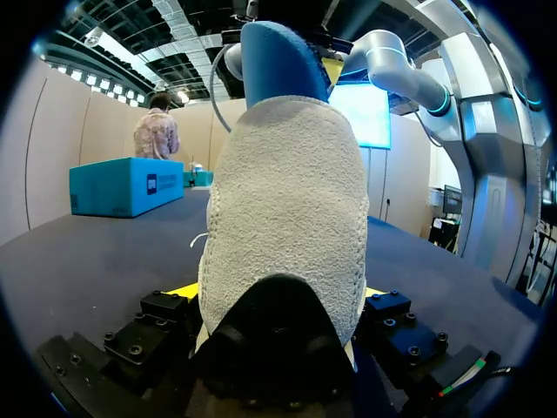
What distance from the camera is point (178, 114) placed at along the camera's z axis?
2135mm

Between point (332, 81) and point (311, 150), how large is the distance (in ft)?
0.296

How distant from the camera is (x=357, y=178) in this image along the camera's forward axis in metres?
0.081

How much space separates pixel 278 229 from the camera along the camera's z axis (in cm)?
7.2

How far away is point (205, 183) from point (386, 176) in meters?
2.218

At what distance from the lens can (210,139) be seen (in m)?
2.197

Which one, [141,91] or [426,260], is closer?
[426,260]

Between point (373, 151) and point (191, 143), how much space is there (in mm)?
2431

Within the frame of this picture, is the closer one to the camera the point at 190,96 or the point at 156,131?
the point at 156,131

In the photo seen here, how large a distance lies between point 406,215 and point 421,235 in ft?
1.557

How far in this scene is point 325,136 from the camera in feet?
0.270

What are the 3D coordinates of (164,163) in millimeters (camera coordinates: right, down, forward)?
(-351, -155, 480)

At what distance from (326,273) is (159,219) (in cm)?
39.1

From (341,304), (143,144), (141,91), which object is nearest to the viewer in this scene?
(341,304)

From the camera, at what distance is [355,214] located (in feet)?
0.249

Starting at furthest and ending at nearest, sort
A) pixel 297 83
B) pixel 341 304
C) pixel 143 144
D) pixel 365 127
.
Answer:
pixel 365 127 > pixel 143 144 > pixel 297 83 > pixel 341 304

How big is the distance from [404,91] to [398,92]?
0.020 metres

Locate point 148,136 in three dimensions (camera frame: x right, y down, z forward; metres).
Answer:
(-0.958, -0.573, 1.039)

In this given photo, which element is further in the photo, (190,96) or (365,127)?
(190,96)

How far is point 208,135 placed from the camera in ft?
7.173

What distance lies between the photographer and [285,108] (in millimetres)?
80

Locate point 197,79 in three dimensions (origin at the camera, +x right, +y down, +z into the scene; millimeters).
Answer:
(-2021, -3417, 3478)

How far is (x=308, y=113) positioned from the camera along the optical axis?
0.081m
